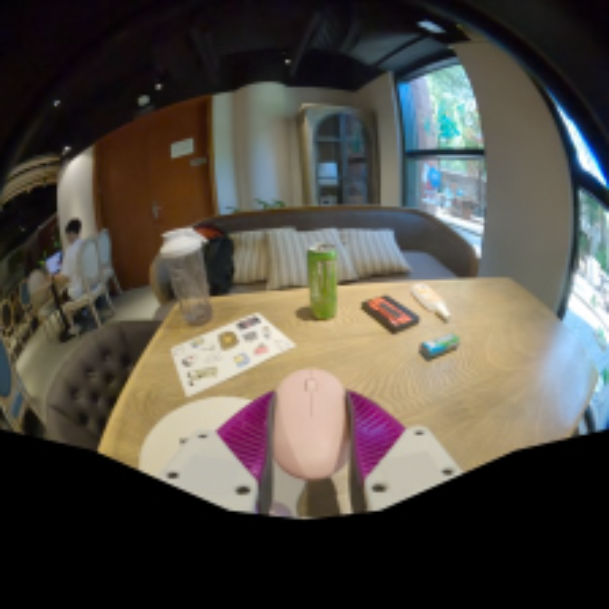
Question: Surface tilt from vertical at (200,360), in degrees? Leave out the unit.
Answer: 89

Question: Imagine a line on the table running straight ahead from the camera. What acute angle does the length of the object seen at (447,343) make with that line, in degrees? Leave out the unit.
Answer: 84

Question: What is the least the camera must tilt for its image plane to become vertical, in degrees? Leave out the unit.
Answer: 29

